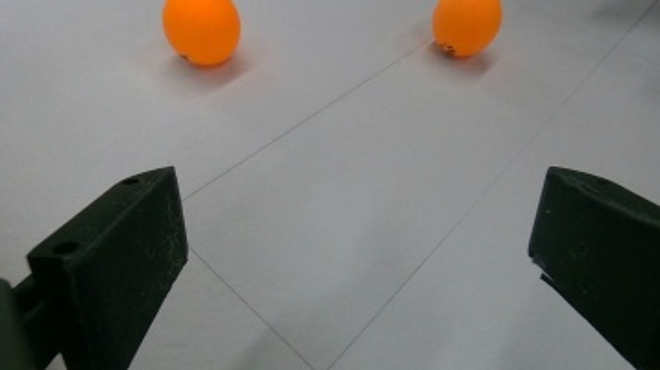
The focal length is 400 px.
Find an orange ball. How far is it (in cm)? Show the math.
Position in the image: (200, 21)
Endpoints: (165, 33), (239, 33)
Size in pixels = 239 - 165 = 74 px
Physical size ~ 3.7 cm
Depth = focal length * physical size / size in pixels = 400 * 3.7 / 74 = 20.0 cm
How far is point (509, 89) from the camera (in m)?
0.239
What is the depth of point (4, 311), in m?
0.056
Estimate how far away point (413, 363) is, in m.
0.139
